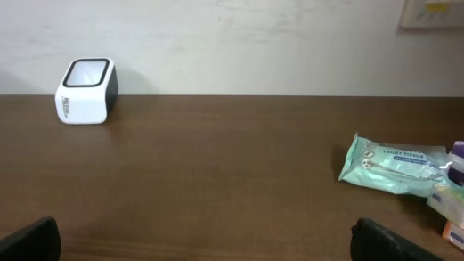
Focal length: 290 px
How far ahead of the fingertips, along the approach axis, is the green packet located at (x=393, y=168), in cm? 22.0
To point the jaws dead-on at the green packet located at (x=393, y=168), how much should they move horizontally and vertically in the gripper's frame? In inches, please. right 8.9, down 4.5
